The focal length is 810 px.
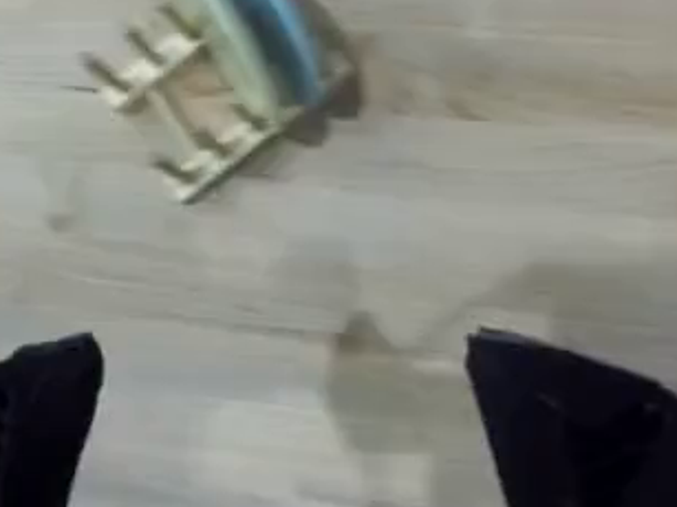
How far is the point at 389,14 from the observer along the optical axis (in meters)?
0.475

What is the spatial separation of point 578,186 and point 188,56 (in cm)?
23.2

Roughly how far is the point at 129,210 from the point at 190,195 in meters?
0.045

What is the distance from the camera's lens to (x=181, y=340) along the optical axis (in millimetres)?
474

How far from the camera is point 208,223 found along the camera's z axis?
0.478 meters

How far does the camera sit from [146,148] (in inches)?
19.15

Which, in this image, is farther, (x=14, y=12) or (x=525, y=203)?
(x=14, y=12)

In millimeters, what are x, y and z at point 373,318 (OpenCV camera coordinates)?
(20, 37, 461)

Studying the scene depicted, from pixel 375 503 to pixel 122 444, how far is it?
0.155 metres

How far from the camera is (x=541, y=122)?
1.506ft

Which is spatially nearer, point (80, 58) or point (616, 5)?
point (616, 5)

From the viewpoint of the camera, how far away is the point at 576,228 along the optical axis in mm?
452

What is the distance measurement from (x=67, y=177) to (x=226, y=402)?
170mm

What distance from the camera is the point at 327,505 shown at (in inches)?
17.92

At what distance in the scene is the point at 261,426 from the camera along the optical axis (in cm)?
46.3

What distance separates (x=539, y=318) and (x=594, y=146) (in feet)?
0.323

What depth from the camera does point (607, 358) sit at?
0.444 metres

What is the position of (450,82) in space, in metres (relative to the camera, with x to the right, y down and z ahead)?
(0.063, -0.096, 0.467)

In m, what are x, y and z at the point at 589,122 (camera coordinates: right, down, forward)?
(0.136, -0.071, 0.456)

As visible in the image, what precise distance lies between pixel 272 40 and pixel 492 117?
143 millimetres

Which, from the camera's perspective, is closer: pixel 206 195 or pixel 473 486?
pixel 473 486
